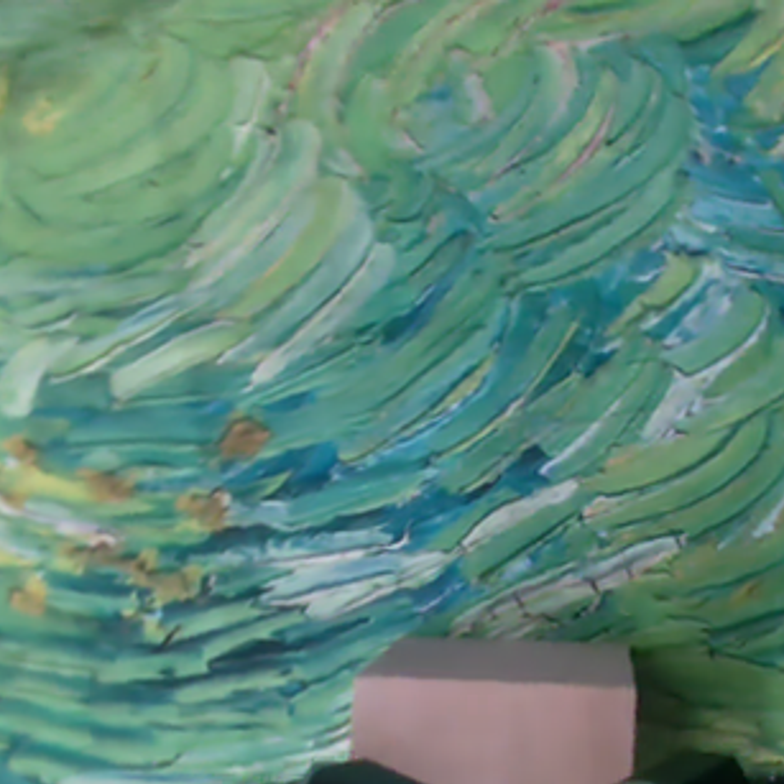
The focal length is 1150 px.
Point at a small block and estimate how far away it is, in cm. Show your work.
Location: (496, 723)
Edges: (353, 726), (634, 726)
Size in pixels = 634 - 353 = 281 px
Real size ≈ 5.7 cm
Distance from the camera = focal length * real size / size in pixels = 1150 * 5.7 / 281 = 23.3 cm
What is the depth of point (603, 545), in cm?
28.9
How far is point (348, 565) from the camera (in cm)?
29.2
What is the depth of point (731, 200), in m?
0.289
